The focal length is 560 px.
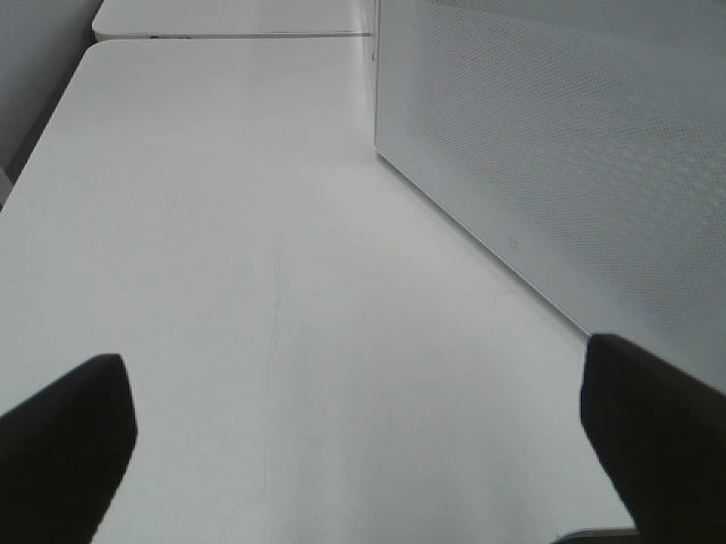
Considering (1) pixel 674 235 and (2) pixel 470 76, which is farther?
(2) pixel 470 76

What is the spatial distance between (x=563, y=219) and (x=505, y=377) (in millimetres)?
116

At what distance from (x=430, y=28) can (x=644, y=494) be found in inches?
14.36

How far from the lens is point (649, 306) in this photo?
347 millimetres

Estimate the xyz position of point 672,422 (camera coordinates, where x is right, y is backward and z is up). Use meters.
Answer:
(0.051, -0.092, -0.028)

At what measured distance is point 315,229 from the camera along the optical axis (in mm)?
483

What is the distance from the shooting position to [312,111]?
59.3cm

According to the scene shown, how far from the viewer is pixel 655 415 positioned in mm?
96

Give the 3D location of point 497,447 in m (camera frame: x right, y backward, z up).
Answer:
(0.087, -0.359, -0.127)

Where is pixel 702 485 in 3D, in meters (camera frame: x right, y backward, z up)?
(0.051, -0.084, -0.036)

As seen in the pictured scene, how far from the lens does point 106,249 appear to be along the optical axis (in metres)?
0.47

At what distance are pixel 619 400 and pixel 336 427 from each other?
28.4 cm

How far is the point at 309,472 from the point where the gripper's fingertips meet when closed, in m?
0.26

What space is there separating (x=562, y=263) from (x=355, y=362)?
16.2 centimetres

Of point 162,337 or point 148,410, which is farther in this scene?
point 162,337

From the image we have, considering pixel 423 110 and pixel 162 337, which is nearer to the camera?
pixel 162 337

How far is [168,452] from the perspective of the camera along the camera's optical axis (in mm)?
359

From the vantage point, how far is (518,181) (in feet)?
1.30

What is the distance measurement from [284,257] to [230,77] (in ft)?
0.91

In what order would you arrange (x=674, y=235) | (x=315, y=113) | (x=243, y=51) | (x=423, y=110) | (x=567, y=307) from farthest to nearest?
(x=243, y=51)
(x=315, y=113)
(x=423, y=110)
(x=567, y=307)
(x=674, y=235)

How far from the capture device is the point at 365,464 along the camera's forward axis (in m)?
0.35

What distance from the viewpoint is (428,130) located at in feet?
1.50

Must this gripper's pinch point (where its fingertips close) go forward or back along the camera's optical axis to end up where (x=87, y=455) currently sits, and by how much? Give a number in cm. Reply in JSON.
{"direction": "back", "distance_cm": 1.8}

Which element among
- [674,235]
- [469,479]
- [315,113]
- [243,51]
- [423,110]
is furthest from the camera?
[243,51]

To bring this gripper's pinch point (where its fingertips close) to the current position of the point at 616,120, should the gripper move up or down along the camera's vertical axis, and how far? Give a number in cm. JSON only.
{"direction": "up", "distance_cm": 10.1}

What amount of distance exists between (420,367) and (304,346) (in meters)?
0.09

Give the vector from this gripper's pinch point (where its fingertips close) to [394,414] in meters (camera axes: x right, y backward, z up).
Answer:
(0.022, -0.253, -0.080)
